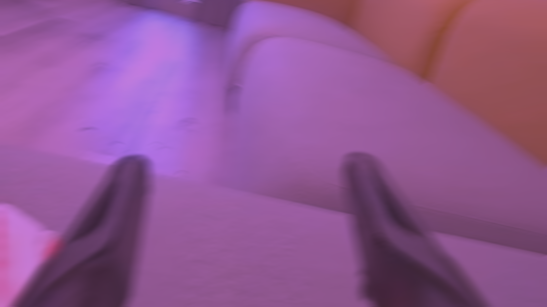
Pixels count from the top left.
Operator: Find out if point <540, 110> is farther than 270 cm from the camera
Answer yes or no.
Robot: no
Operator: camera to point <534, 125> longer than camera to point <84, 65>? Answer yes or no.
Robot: no
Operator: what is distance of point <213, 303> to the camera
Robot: about 29.9 cm
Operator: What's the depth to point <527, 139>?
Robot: about 113.6 cm
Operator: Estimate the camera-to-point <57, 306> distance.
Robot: about 6.8 cm
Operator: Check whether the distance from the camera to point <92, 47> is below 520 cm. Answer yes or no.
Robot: yes
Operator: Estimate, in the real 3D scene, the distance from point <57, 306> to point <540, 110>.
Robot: about 122.2 cm
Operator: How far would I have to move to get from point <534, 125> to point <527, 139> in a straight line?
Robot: about 3.5 cm
